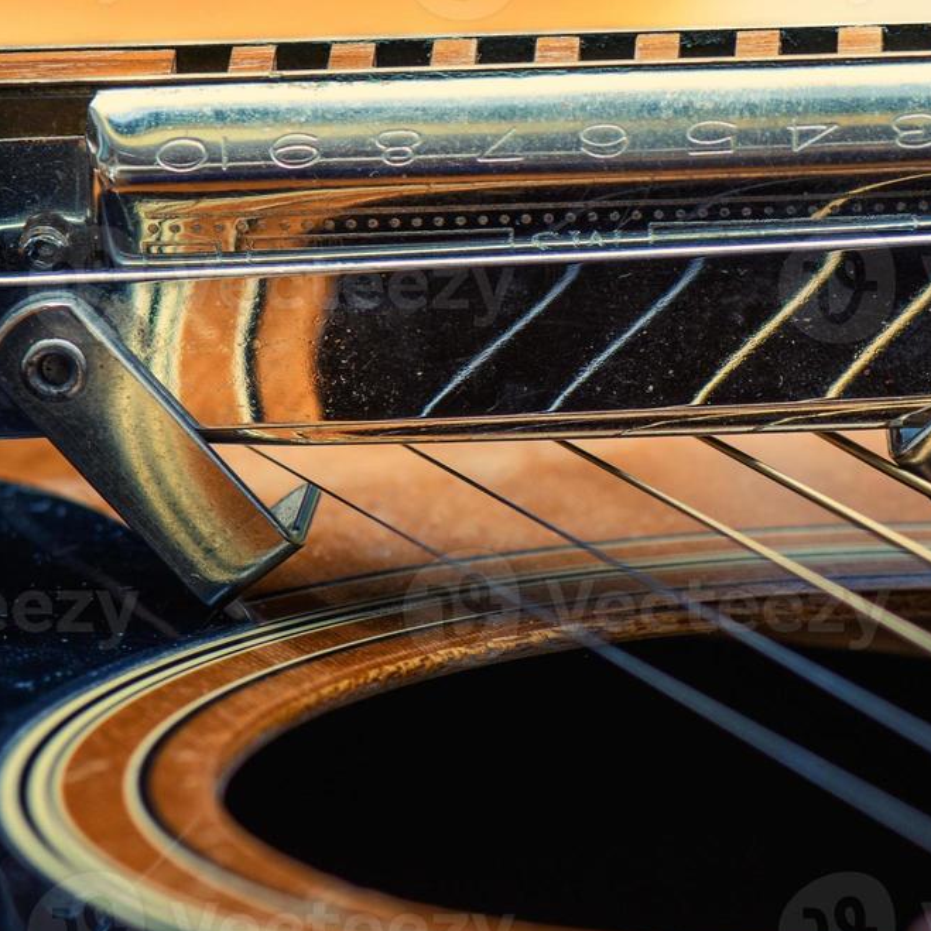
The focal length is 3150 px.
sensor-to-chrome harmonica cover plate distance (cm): 23.1
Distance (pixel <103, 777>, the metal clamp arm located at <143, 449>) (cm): 3.3
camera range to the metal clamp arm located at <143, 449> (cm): 23.7
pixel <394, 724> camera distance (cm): 24.0
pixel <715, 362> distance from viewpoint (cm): 23.6
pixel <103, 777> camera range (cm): 21.2
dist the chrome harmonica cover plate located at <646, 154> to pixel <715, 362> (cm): 1.7
